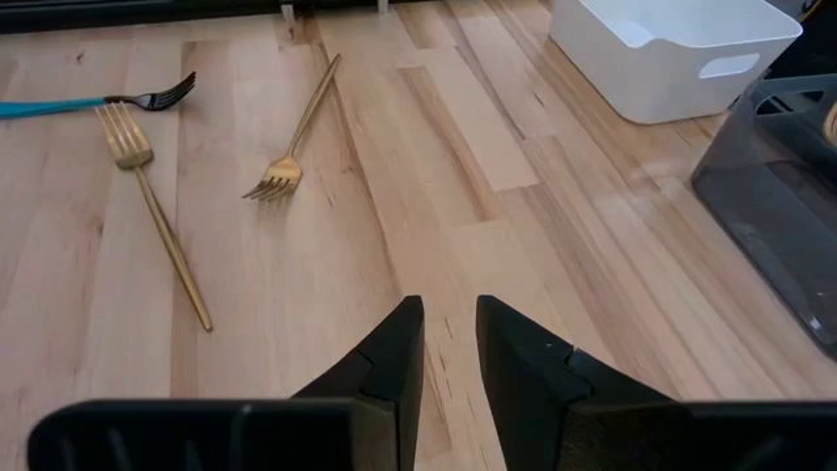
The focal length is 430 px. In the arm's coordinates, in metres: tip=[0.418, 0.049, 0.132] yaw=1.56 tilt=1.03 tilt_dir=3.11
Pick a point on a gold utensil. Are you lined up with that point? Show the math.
Gold utensil: at (128, 144)
Going straight down, the gripper lands at: (424, 443)
Gap right in the picture: about -0.228 m
Gap up in the picture: about 0.203 m
Picture right, in the arm's axes = (cos(yaw), sin(yaw)) = (cos(1.56), sin(1.56)) = (0.011, 1.000)
Picture up, in the arm's axes = (-sin(yaw), cos(yaw)) = (-1.000, 0.011)
Move = gap right * picture right + gap up * picture up = -0.228 * (0.011, 1.000) + 0.203 * (-1.000, 0.011) = (-0.206, -0.226) m
Goal = tip + move = (0.418, 0.049) + (-0.206, -0.226) = (0.212, -0.177) m
Length of the move = sqrt((-0.206)^2 + (-0.226)^2) = 0.306 m
Lined up (within 0.02 m)? 0.306 >= 0.02, so no
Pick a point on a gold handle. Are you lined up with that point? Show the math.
Gold handle: at (170, 240)
Going straight down, the gripper lands at: (424, 443)
Gap right in the picture: about -0.168 m
Gap up in the picture: about 0.118 m
Picture right, in the arm's axes = (cos(yaw), sin(yaw)) = (cos(1.56), sin(1.56)) = (0.011, 1.000)
Picture up, in the arm's axes = (-sin(yaw), cos(yaw)) = (-1.000, 0.011)
Move = gap right * picture right + gap up * picture up = -0.168 * (0.011, 1.000) + 0.118 * (-1.000, 0.011) = (-0.120, -0.167) m
Goal = tip + move = (0.418, 0.049) + (-0.120, -0.167) = (0.298, -0.118) m
Length of the move = sqrt((-0.120)^2 + (-0.167)^2) = 0.206 m
Lined up (within 0.02 m)? 0.206 >= 0.02, so no
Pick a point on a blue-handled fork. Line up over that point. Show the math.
Blue-handled fork: at (152, 102)
Going straight down, the gripper lands at: (424, 443)
Gap right in the picture: about -0.232 m
Gap up in the picture: about 0.258 m
Picture right, in the arm's axes = (cos(yaw), sin(yaw)) = (cos(1.56), sin(1.56)) = (0.011, 1.000)
Picture up, in the arm's axes = (-sin(yaw), cos(yaw)) = (-1.000, 0.011)
Move = gap right * picture right + gap up * picture up = -0.232 * (0.011, 1.000) + 0.258 * (-1.000, 0.011) = (-0.261, -0.229) m
Goal = tip + move = (0.418, 0.049) + (-0.261, -0.229) = (0.157, -0.180) m
Length of the move = sqrt((-0.261)^2 + (-0.229)^2) = 0.347 m
Already lined up (within 0.02 m)? 0.347 >= 0.02, so no
